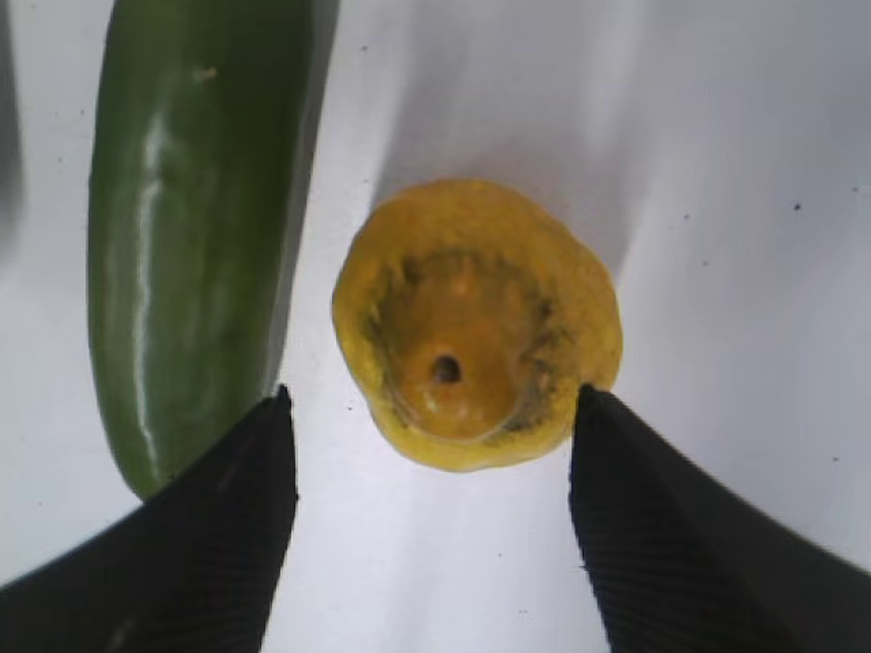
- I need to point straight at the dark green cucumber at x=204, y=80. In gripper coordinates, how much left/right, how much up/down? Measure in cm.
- You'd move 5 cm left and 6 cm up.
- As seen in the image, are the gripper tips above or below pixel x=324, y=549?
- In the image, the gripper tips are above pixel x=324, y=549.
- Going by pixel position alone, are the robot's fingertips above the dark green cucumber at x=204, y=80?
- No.
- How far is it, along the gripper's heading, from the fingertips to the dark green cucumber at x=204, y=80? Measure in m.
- About 0.05 m along the axis.
